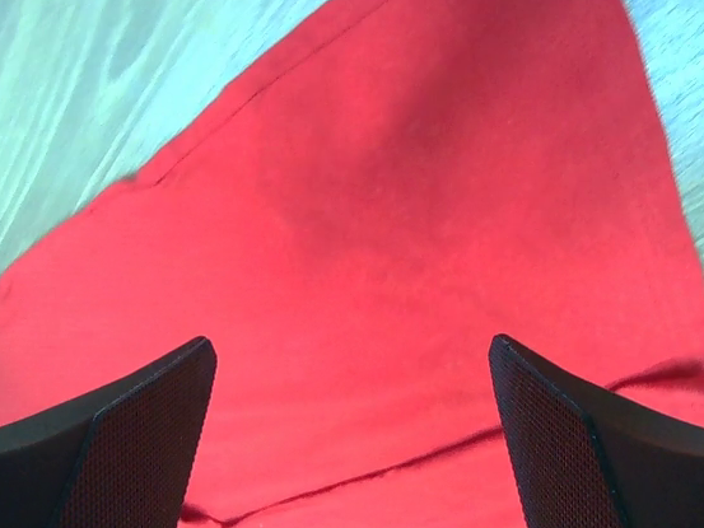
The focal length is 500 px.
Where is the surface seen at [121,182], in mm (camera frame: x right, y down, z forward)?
(-111, -39, 245)

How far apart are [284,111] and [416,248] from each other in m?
0.081

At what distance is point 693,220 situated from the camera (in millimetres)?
190

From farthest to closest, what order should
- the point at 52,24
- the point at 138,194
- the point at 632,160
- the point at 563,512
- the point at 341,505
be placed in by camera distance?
the point at 341,505 → the point at 138,194 → the point at 52,24 → the point at 632,160 → the point at 563,512

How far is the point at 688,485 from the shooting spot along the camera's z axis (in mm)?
55

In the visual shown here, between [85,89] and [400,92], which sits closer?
[400,92]

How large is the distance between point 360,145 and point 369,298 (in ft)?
0.252

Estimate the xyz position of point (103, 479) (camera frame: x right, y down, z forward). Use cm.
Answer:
(-4.5, 3.9, 8.9)

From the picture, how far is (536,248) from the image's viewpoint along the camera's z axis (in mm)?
210

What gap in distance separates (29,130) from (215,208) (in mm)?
96

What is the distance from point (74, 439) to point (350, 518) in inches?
12.66

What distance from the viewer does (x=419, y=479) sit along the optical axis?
0.314 metres

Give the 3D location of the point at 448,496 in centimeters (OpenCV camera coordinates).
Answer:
(6.3, 15.2, 31.8)

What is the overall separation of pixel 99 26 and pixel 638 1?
0.658 ft

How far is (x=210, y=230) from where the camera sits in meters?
0.247

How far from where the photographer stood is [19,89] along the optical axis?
0.232 m

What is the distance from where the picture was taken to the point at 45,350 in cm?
33.3

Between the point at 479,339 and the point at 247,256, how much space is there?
12.2 cm

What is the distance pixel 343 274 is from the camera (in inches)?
9.55

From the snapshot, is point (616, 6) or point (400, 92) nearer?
point (616, 6)

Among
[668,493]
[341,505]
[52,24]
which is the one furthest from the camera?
[341,505]

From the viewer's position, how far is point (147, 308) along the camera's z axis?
0.946ft

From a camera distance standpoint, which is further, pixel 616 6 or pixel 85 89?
pixel 85 89
